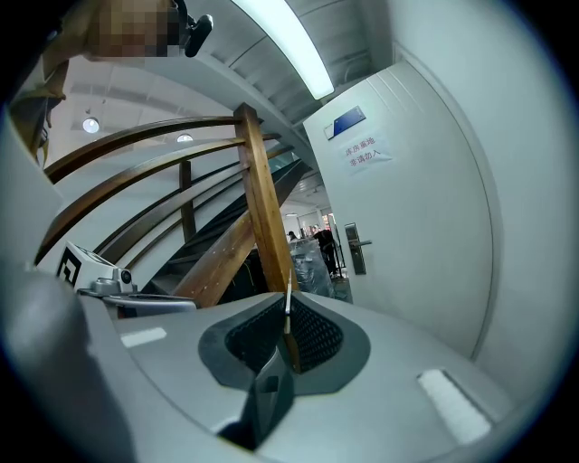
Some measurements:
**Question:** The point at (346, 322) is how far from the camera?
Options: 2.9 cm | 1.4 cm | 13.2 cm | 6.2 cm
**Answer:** 6.2 cm

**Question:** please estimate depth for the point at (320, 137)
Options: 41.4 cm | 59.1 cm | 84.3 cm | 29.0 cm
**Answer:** 84.3 cm

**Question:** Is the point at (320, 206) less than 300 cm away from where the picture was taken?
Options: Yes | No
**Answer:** No

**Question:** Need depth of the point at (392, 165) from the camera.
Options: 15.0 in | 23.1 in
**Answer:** 23.1 in

